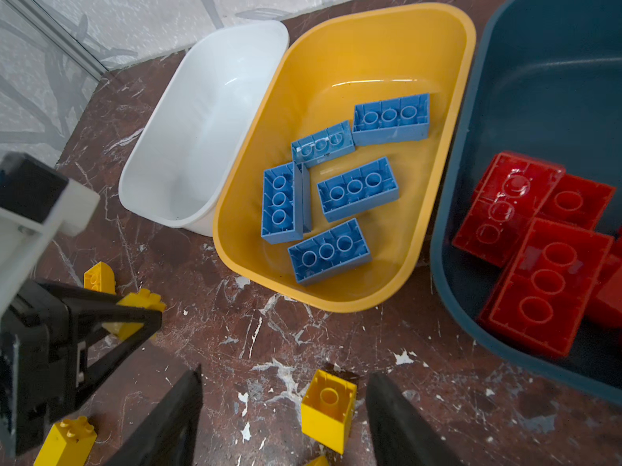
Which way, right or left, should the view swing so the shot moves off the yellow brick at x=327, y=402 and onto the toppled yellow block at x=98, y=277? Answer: left
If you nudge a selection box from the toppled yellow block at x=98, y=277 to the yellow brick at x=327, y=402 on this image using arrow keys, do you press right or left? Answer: right
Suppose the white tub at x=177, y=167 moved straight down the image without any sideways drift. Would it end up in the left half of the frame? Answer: yes
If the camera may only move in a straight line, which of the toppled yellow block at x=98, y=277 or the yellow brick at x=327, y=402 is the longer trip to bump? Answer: the toppled yellow block
